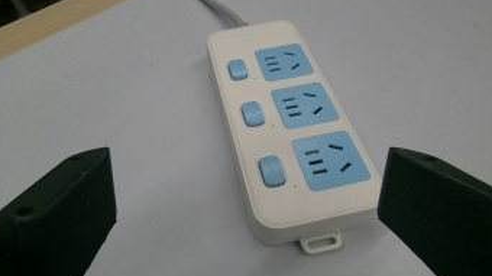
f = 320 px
A gripper closing on the power strip near (308, 174) needs an opening of about 0.069 metres.
